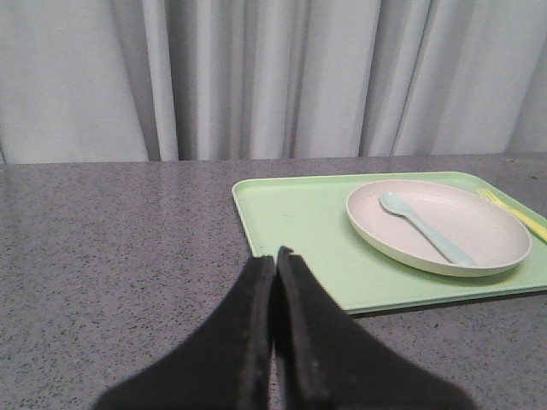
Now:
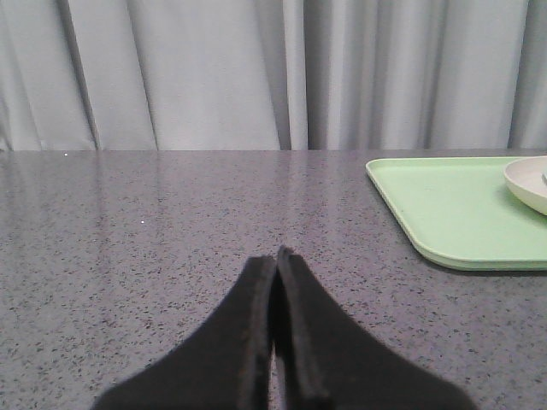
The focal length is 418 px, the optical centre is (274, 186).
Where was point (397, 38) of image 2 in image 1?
[263, 52]
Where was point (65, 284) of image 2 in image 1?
out of view
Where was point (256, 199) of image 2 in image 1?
[119, 235]
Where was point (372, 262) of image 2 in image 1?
hidden
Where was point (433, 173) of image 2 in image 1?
[293, 193]
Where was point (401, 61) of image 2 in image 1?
[267, 75]
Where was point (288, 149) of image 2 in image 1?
[157, 159]
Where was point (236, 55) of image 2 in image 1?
[93, 59]
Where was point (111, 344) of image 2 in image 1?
out of view
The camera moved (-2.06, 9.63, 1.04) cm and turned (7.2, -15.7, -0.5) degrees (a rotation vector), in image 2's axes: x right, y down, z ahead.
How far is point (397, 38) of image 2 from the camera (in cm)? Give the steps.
Match in image 1: (263, 52)
Lens distortion: small
With the camera's turn undone = (263, 52) rotated by (-7.2, 15.7, 0.5) degrees = (379, 105)
Disparity in y = 105 - 38 = 67 px
Pixels from centre = 105 - 186 = -81 px
Depth = (focal length * move down - pixels from centre * move ahead) / disparity = (418 * 9.63 - (-81) * 1.04) / 67 = (4025.34 - (-84.24)) / 67 = 4109.58 / 67 = 61.3 cm
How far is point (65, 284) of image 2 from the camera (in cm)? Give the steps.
Match in image 1: out of view, so can't triangulate
Depth by eye: about 30.4 cm
